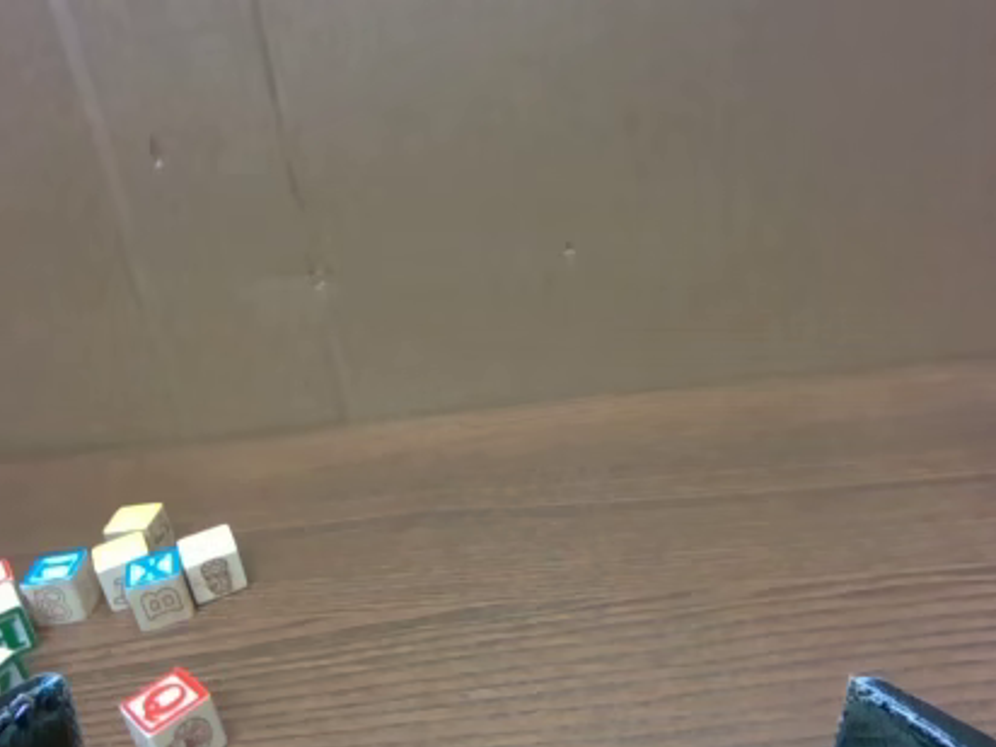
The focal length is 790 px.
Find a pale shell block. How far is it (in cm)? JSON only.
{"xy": [209, 552], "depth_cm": 44.7}
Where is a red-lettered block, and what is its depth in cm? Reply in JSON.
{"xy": [172, 711], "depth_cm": 33.3}
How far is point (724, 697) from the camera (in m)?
0.332
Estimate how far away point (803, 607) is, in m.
0.374
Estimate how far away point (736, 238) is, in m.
0.569
